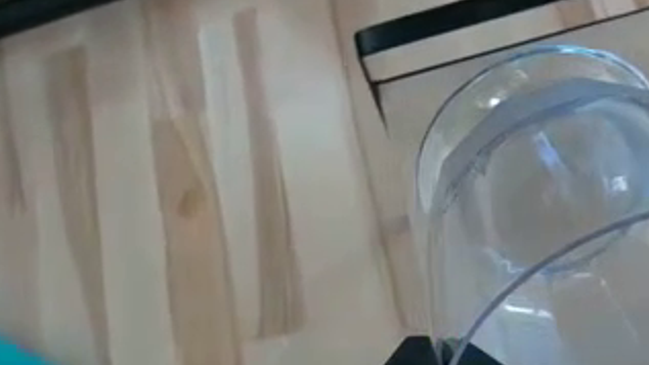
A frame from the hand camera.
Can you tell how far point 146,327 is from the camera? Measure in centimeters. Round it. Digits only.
43
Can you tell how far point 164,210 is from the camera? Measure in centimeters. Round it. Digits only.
46
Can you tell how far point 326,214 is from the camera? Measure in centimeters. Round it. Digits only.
42
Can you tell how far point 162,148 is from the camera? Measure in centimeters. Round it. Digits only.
47
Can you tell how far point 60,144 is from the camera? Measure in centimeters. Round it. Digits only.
50
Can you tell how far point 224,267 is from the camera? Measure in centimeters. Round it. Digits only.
43
